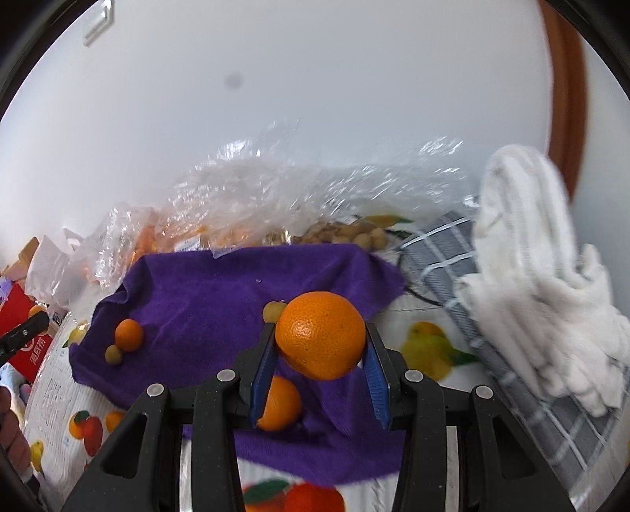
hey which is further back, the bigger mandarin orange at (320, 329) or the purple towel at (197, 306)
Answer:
the purple towel
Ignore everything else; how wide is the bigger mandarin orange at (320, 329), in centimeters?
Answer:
3.9cm
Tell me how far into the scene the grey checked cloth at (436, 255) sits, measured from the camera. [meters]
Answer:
0.229m
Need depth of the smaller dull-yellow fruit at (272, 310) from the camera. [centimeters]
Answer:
21.5cm
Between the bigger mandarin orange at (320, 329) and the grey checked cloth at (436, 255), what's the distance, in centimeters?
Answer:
18.3cm
